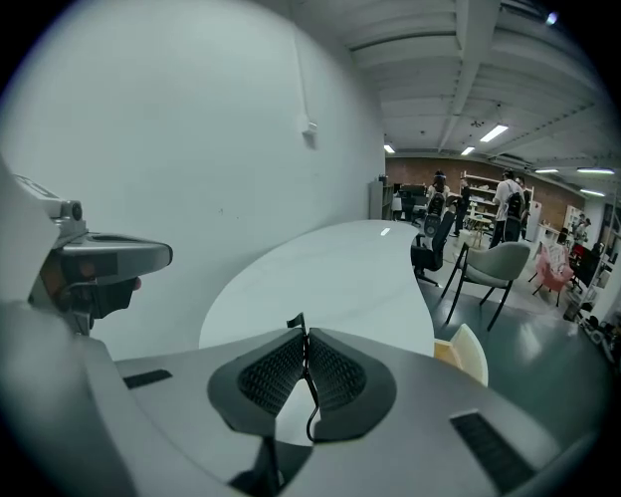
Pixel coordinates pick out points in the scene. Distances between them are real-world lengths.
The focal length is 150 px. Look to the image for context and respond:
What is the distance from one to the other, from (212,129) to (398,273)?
0.75 m

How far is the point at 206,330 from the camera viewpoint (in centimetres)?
27.9

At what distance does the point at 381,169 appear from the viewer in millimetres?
1902

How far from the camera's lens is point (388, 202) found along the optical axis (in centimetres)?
184.4

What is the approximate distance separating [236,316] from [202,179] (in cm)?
42.0

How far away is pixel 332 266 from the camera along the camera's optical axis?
1.641 ft

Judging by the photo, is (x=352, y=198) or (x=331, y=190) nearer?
(x=331, y=190)

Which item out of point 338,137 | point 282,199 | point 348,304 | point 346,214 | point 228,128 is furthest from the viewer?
point 346,214

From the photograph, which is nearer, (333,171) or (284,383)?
(284,383)

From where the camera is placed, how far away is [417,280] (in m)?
1.75

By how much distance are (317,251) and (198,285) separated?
1.511 ft

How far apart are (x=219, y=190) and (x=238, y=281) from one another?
0.31 m

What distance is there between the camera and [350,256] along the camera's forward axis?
1.812 ft

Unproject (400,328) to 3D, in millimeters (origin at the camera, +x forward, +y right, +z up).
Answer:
(256, 182, -159)

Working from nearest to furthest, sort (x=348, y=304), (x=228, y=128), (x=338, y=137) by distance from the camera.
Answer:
(x=348, y=304) → (x=228, y=128) → (x=338, y=137)

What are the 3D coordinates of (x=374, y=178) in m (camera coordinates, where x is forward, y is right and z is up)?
(1.702, 0.791, 0.862)

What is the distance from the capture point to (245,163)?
495 mm

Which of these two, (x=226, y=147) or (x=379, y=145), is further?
(x=379, y=145)

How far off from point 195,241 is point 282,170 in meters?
0.46

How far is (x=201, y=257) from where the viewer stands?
434mm

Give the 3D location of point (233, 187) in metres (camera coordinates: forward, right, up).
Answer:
(0.482, -0.272, 0.217)

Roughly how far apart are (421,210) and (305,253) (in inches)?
163.31

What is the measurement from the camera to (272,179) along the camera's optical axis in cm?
60.6
